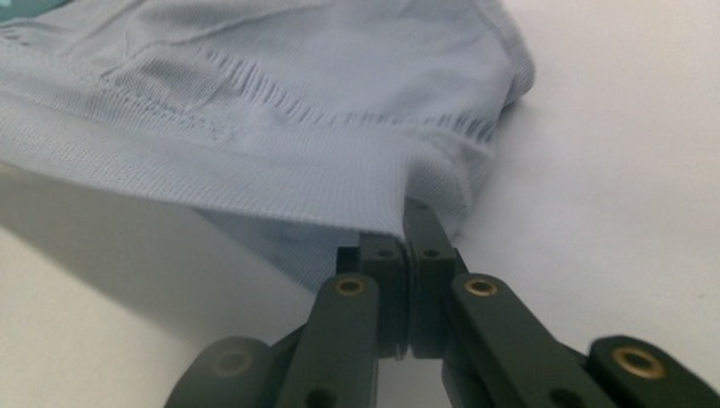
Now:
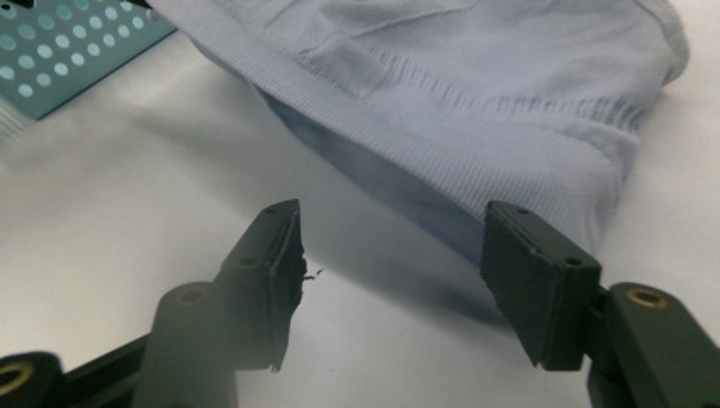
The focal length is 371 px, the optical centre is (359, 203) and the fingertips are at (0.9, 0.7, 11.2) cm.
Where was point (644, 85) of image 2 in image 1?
[487, 99]
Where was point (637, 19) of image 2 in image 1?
[480, 31]
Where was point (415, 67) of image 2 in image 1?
[261, 75]
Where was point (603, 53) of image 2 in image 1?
[451, 65]
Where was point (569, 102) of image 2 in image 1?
[415, 120]
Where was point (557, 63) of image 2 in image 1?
[409, 74]
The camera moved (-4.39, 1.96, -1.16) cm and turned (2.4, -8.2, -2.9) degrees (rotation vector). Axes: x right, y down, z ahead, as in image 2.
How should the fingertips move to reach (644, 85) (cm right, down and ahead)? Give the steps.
Same point in image 1: (487, 99)
Lens distortion: small
Without the rotation = (487, 99) rotated by (-2.4, 8.2, 2.9) degrees = (553, 118)
Disparity in x = 553 − 644 = -91 px
Pixels from centre = 553 − 359 = 194 px
Depth = (focal length × move right − pixels from centre × move ahead) / disparity = (371 × (-4.39) − 194 × (-1.16)) / (-91) = (-1628.69 − (-225.04)) / (-91) = -1403.65 / (-91) = 15.4 cm
Right of the camera ≈ 12.0 cm
Down from the camera ≈ -5.0 cm
From the fingertips = (right, down, depth) − fingertips = (12.0, -5.0, 15.4) − (0.9, 0.7, 11.2) = (11.1, -5.7, 4.2) cm
If I closed now, would that point be between the fingertips? no
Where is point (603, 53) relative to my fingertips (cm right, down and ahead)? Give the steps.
Same point in image 1: (451, 65)
Lens distortion: small
Without the rotation = (451, 65) rotated by (-2.4, 8.2, 2.9) degrees = (515, 83)
Disparity in x = 515 − 603 = -88 px
Pixels from centre = 515 − 359 = 156 px
Depth = (focal length × move right − pixels from centre × move ahead) / disparity = (371 × (-4.39) − 156 × (-1.16)) / (-88) = (-1628.69 − (-180.96)) / (-88) = -1447.73 / (-88) = 16.5 cm
Right of the camera ≈ 11.0 cm
Down from the camera ≈ -6.8 cm
From the fingertips = (right, down, depth) − fingertips = (11.0, -6.8, 16.5) − (0.9, 0.7, 11.2) = (10.1, -7.5, 5.3) cm
If I closed now, would that point be between the fingertips? no
